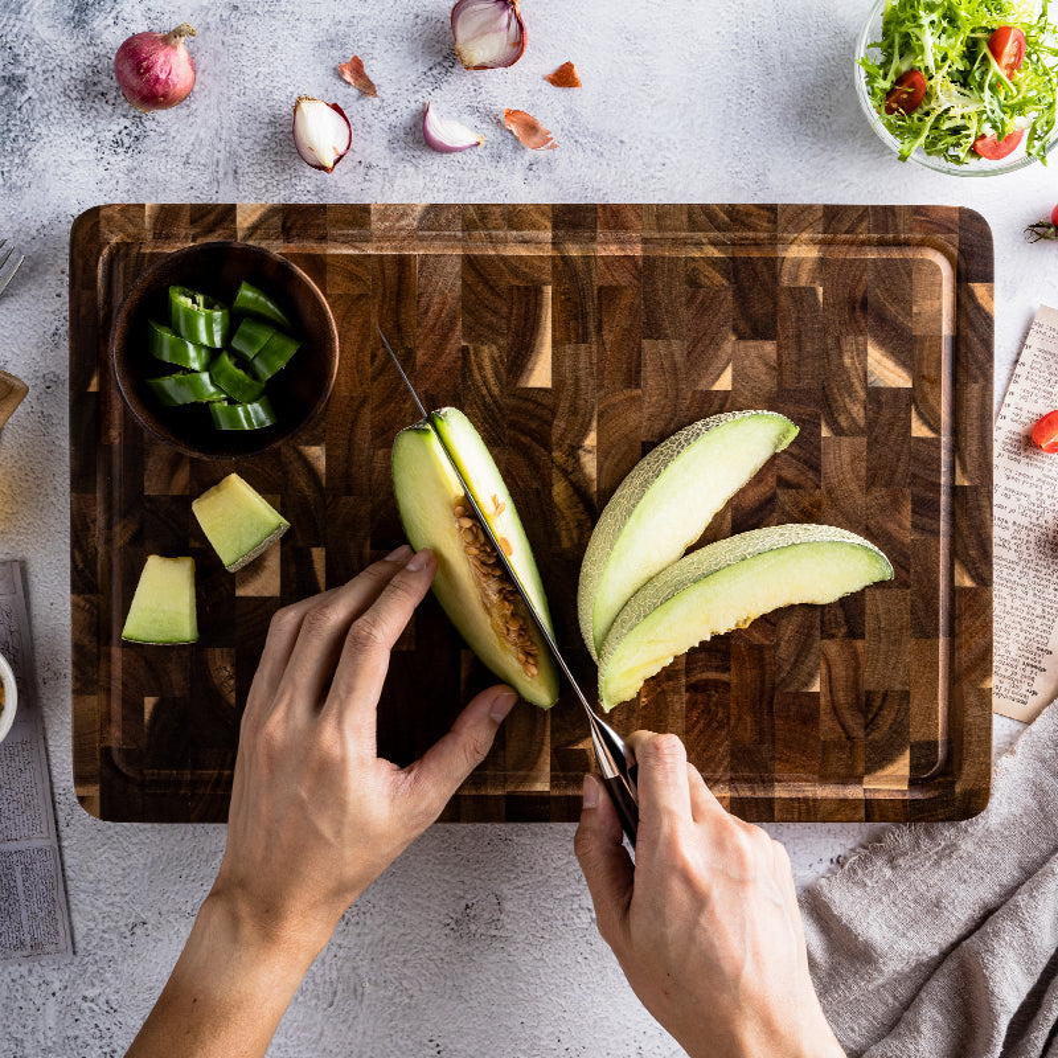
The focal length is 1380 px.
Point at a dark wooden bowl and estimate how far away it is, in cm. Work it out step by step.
Position in the image: (224, 284)
Endpoints: (110, 348), (337, 345)
Size in the image = sqrt((337 - 110)^2 + (348 - 345)^2) = 227 px
Physical size ≈ 10.4 cm
Depth = focal length * physical size / size in the image = 1380 * 10.4 / 227 = 63.2 cm
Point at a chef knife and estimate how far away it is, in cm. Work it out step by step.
Position in the image: (602, 732)
Endpoints: (376, 327), (634, 843)
Size in the image = sqrt((634 - 376)^2 + (843 - 327)^2) = 577 px
Physical size ≈ 25.5 cm
Depth = focal length * physical size / size in the image = 1380 * 25.5 / 577 = 61.0 cm
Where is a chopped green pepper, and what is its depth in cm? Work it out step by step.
Position in the image: (185, 389)
Endpoints: (147, 384), (224, 392)
Size in the image = sqrt((224 - 147)^2 + (392 - 384)^2) = 77 px
Physical size ≈ 3.5 cm
Depth = focal length * physical size / size in the image = 1380 * 3.5 / 77 = 62.7 cm
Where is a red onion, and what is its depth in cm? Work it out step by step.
Position in the image: (155, 69)
Endpoints: (130, 102), (188, 25)
Size in the image = sqrt((188 - 130)^2 + (102 - 25)^2) = 96 px
Physical size ≈ 4.7 cm
Depth = focal length * physical size / size in the image = 1380 * 4.7 / 96 = 67.6 cm
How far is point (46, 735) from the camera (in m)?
0.69
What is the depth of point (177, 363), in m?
0.62
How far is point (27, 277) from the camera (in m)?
0.69
